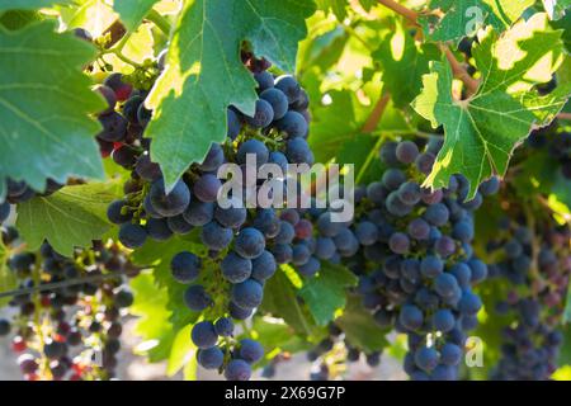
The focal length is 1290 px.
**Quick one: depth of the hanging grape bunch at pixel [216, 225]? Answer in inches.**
21

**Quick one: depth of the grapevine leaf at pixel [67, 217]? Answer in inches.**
23

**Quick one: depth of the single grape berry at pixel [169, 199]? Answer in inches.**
20

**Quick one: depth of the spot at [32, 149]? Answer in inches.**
18

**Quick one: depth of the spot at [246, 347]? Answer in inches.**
23

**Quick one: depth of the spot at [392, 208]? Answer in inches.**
26

